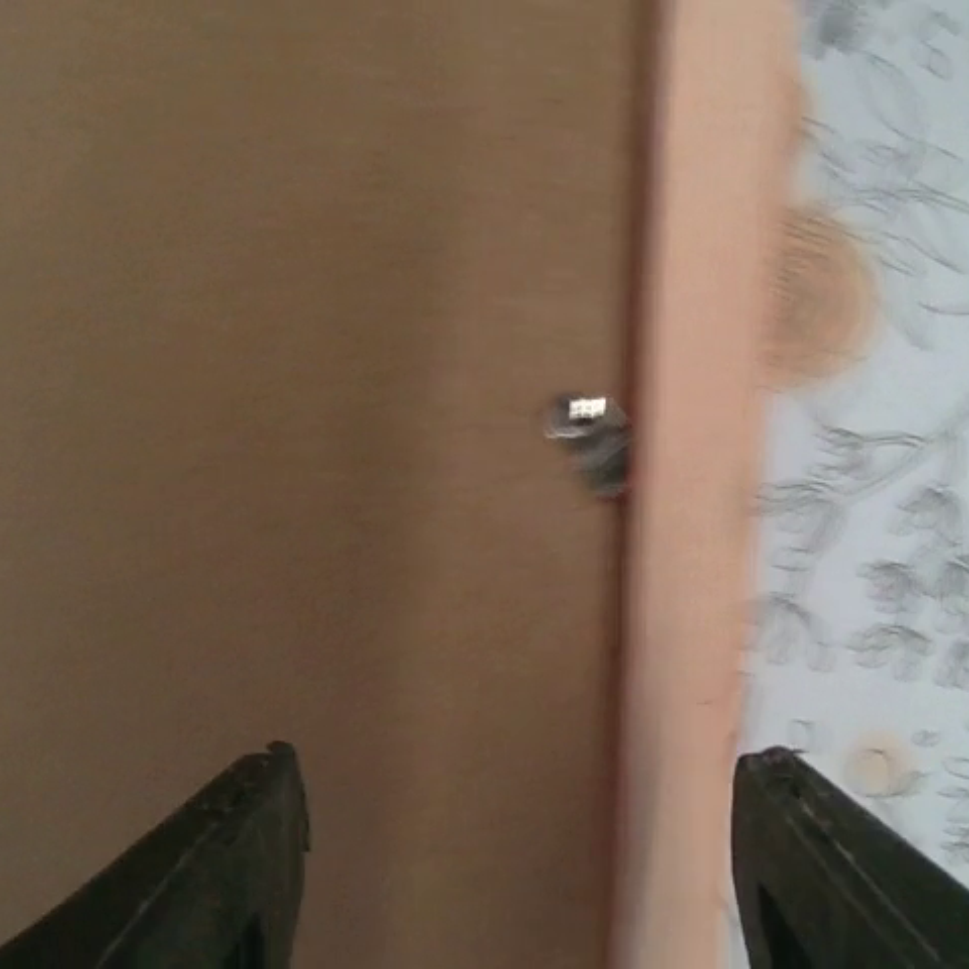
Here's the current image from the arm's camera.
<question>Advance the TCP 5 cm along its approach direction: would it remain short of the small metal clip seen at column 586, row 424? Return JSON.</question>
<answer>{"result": true}</answer>
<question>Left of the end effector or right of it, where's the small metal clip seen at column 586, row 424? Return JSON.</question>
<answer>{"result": "right"}</answer>
